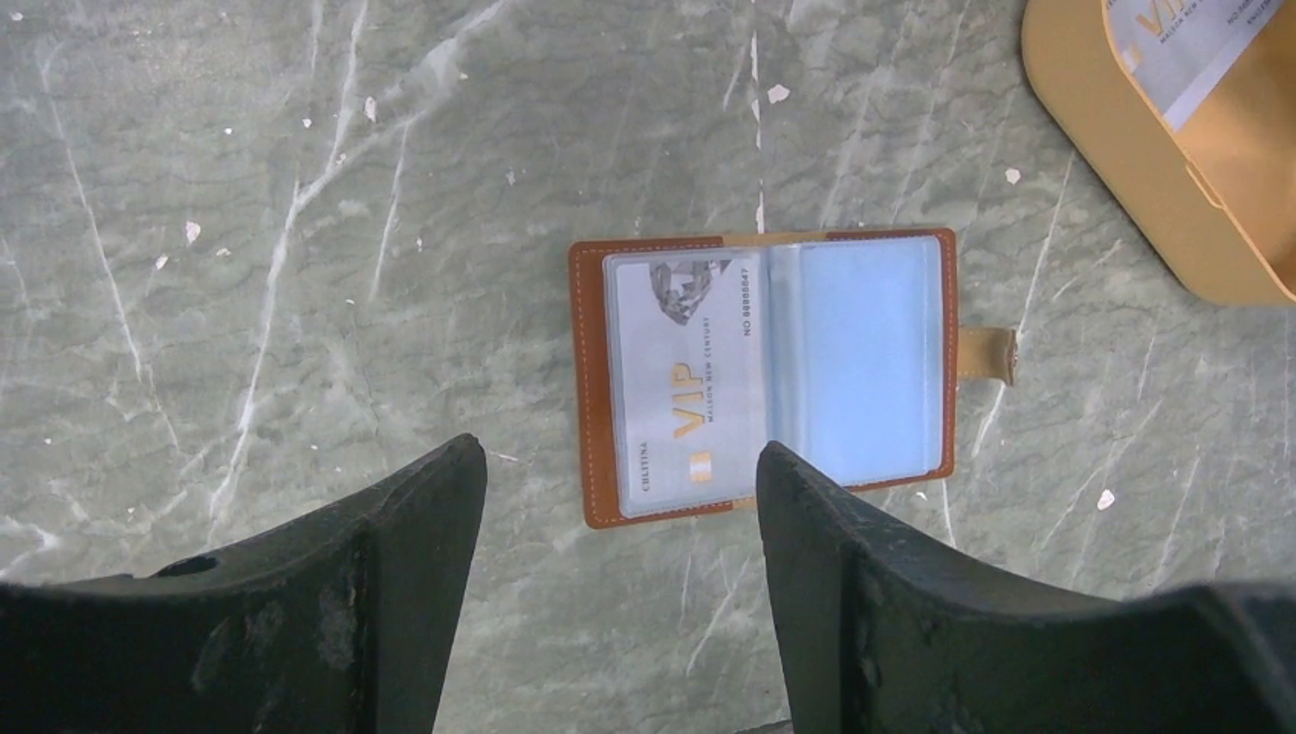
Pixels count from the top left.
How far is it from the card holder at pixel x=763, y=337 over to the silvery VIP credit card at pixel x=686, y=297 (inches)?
around 1.3in
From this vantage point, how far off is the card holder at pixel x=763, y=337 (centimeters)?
around 24.6cm
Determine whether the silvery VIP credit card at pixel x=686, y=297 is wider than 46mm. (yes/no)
yes
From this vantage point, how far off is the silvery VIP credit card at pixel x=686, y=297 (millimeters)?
around 238mm
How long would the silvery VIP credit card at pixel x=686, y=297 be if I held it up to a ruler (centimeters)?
around 9.4cm
